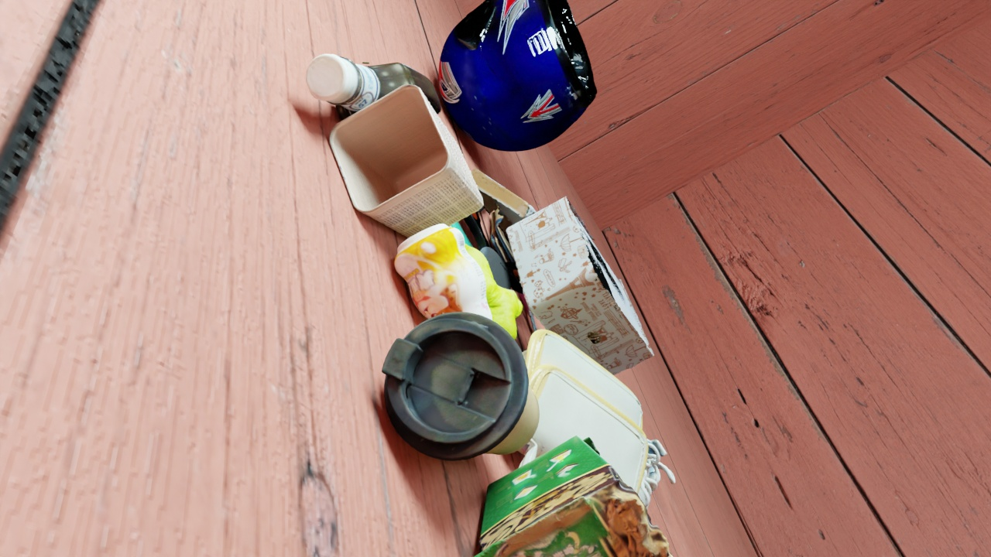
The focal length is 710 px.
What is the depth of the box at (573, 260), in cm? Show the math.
Opposite edges: (473, 170), (652, 356)
Real size across the line of sight ≈ 30.0 cm
Apparent size = √((652 - 473)² + (356 - 170)²) = 258 px
Depth = focal length × real size / apparent size = 710 × 30.0 / 258 = 82.6 cm
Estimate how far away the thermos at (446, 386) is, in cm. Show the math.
Opposite edges: (454, 312), (454, 460)
Real size across the line of sight ≈ 10.1 cm
Apparent size = 460 - 312 = 148 px
Depth = focal length × real size / apparent size = 710 × 10.1 / 148 = 48.5 cm
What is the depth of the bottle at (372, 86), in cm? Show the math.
Opposite edges: (306, 82), (439, 100)
Real size across the line of sight ≈ 12.2 cm
Apparent size = √((439 - 306)² + (100 - 82)²) = 134 px
Depth = focal length × real size / apparent size = 710 × 12.2 / 134 = 64.6 cm
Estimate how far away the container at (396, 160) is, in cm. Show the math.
Opposite edges: (384, 95), (448, 224)
Real size across the line of sight ≈ 12.7 cm
Apparent size = √((448 - 384)² + (224 - 95)²) = 144 px
Depth = focal length × real size / apparent size = 710 × 12.7 / 144 = 62.6 cm
